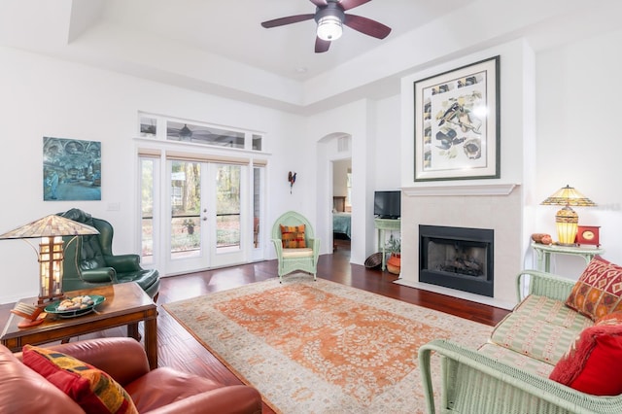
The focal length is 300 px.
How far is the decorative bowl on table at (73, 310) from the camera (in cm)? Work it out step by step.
Edge pixels: (44, 309), (105, 299)
Physical size ≈ 39.0 cm
Size in the image = √((105 - 44)² + (309 - 299)²) = 62 px
Depth = focal length · physical size / size in the image = 300 · 39.0 / 62 = 188.7 cm
